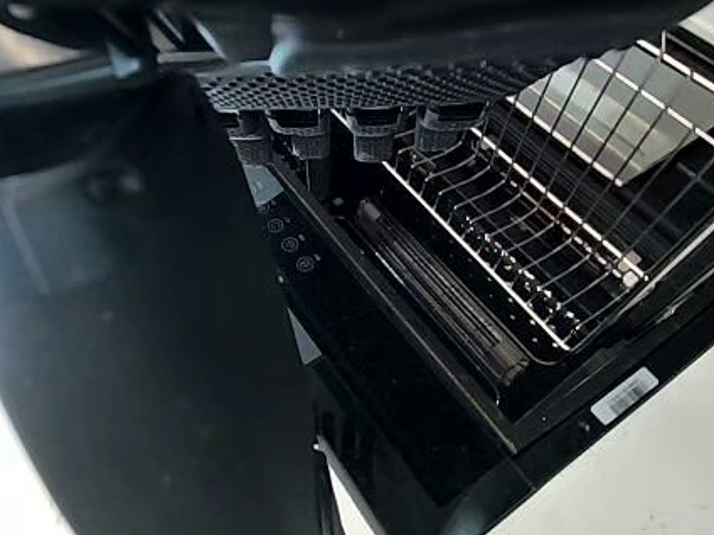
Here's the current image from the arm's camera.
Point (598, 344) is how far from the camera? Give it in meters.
0.393 m
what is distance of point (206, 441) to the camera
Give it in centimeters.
6.0 cm
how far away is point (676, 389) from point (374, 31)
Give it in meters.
0.398 m
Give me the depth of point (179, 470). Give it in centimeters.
5.9 cm
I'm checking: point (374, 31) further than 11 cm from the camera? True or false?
false
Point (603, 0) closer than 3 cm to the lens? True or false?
false
